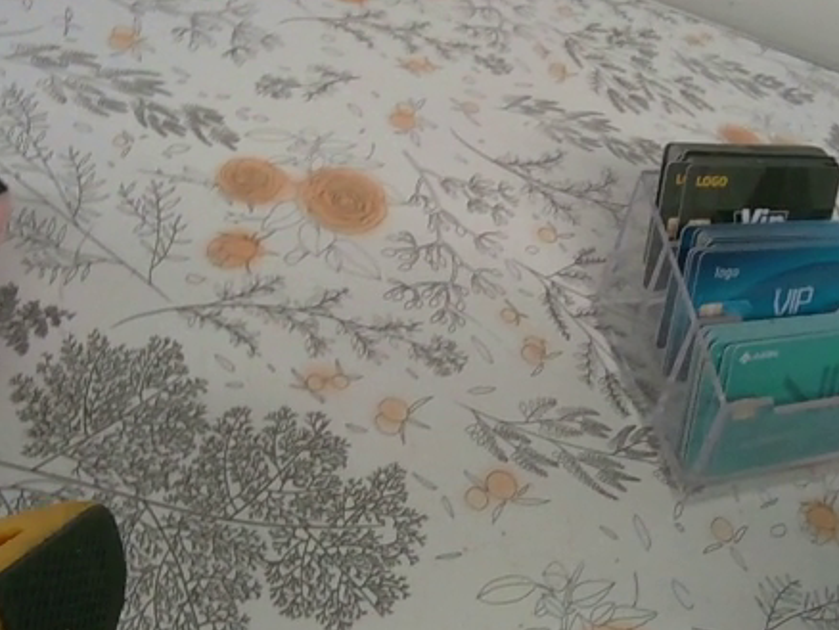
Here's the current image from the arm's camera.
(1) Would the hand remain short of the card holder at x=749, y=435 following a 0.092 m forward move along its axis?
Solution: yes
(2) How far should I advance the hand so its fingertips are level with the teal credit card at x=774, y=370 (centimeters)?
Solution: 17.4 cm
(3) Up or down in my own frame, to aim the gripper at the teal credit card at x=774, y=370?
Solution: down
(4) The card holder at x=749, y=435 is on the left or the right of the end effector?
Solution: right
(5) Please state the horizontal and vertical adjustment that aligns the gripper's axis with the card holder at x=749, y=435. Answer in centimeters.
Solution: right 10.5 cm, down 11.5 cm
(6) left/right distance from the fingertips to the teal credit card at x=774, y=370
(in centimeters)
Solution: right 11.5 cm
